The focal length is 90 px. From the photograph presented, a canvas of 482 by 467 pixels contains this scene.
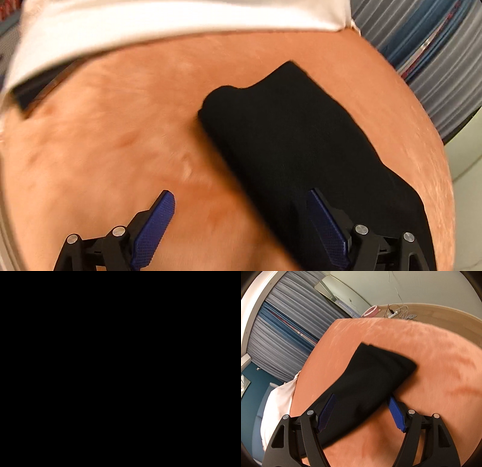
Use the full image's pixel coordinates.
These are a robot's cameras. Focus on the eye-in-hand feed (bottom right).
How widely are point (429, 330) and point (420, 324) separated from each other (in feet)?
0.09

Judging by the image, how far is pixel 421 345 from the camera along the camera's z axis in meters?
0.10

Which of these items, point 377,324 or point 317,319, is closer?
point 377,324

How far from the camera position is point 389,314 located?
114.4cm

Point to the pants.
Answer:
(370, 388)

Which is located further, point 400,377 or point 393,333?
point 393,333

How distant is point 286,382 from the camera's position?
1.95m

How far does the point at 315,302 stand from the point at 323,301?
169 mm

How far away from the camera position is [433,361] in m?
0.08

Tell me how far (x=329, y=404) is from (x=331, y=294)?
2672 mm

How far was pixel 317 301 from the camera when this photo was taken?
1.33 meters

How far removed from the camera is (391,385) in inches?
4.09

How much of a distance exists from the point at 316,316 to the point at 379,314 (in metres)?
1.23

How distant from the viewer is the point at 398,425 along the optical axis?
0.216 feet

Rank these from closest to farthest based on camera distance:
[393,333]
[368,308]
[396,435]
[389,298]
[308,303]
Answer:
[396,435] < [393,333] < [389,298] < [308,303] < [368,308]

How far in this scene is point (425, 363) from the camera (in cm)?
9.1

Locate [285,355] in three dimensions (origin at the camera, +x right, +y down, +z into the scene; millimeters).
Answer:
(-1779, -339, 1638)

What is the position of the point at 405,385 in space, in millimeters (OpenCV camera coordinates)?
(53, 19, 98)
